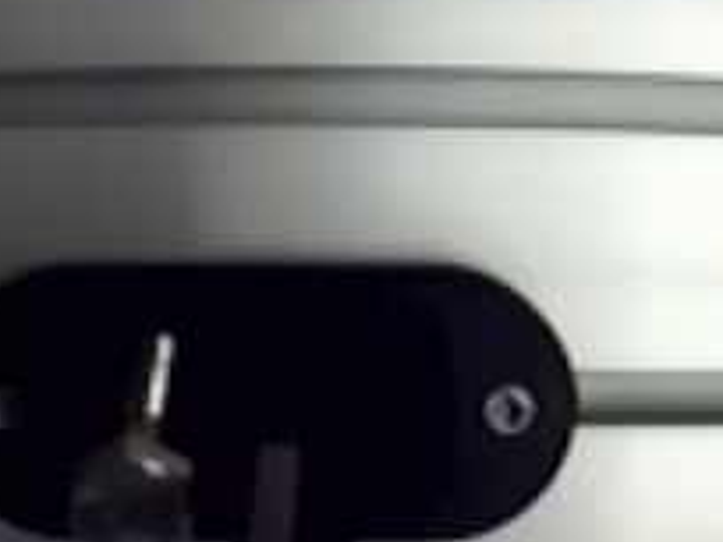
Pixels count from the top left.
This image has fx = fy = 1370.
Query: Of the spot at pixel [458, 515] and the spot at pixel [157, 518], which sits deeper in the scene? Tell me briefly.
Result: My answer is the spot at pixel [458, 515].
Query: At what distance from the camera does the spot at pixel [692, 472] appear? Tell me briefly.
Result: 23.0 cm from the camera.
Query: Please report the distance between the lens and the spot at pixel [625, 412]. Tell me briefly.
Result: Around 23.3 cm.
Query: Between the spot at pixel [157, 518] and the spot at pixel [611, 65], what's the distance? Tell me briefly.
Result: About 10.5 cm apart.
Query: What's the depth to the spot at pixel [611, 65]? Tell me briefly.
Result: Roughly 22.0 cm from the viewpoint.
